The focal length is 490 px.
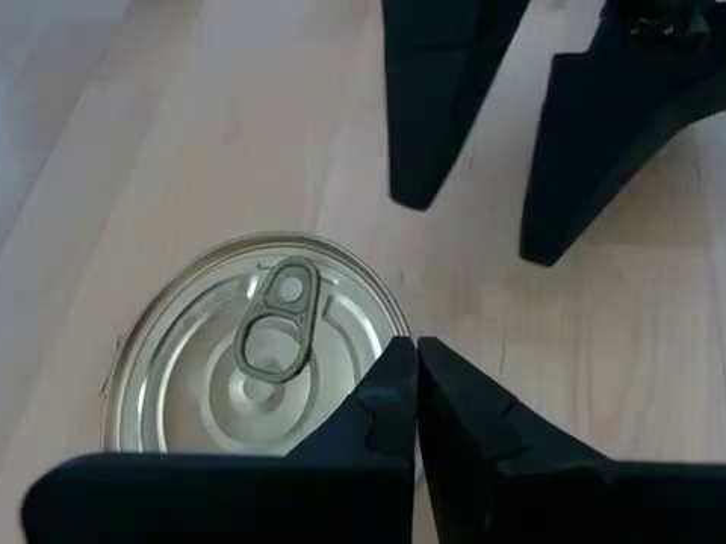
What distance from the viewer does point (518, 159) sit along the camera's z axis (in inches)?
7.67

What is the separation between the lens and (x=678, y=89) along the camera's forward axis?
0.136 metres

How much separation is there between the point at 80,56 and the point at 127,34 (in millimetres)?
28

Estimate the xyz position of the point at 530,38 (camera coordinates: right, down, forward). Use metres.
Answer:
(0.075, -0.105, 0.222)

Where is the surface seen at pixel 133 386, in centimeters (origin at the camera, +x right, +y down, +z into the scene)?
(-5.8, 2.9, 12.3)

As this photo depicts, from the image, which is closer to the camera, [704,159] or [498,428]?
[498,428]

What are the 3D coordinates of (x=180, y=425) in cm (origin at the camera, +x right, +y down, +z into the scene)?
(-4.6, 3.8, 12.1)

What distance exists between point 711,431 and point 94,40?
328 millimetres

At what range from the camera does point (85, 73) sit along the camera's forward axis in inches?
10.00

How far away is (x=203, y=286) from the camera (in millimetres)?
128

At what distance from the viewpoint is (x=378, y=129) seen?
211mm

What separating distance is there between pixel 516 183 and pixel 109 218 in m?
0.170

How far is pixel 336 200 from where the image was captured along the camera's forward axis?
19.7 centimetres

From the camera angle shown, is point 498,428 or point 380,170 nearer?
point 498,428

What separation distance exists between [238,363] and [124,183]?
0.452 feet

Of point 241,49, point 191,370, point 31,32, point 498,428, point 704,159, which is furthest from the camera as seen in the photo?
point 31,32

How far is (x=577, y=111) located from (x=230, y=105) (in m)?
0.152

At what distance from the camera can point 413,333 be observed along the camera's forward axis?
16.9 centimetres

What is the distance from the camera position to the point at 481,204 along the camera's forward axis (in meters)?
0.188

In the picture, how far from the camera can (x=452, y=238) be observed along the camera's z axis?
18.3cm

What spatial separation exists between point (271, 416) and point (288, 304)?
0.027 metres

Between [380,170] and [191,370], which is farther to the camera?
[380,170]

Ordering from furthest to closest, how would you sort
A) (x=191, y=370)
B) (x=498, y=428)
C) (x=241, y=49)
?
(x=241, y=49) → (x=191, y=370) → (x=498, y=428)
